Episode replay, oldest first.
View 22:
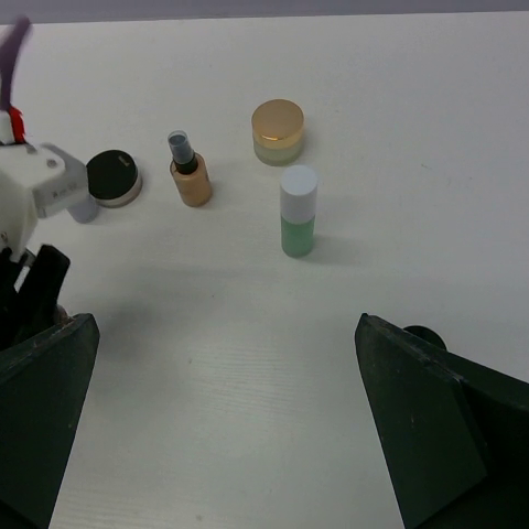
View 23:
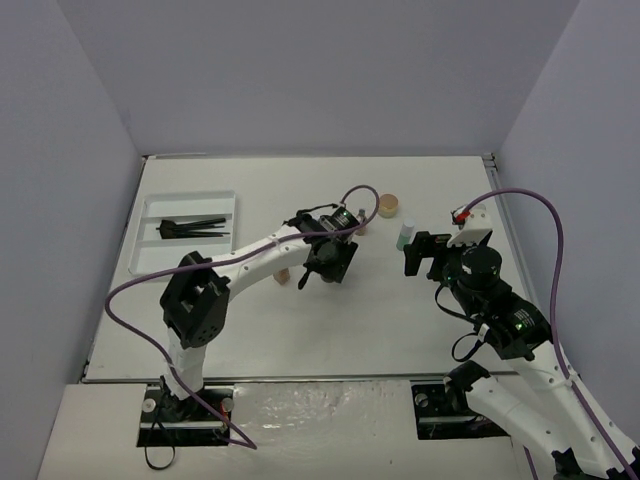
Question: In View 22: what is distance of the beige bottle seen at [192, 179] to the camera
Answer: Around 43.6 cm.

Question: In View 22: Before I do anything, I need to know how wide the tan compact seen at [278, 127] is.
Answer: About 5.3 cm, judging by the image.

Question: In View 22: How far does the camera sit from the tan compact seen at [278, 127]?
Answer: Roughly 45.3 cm.

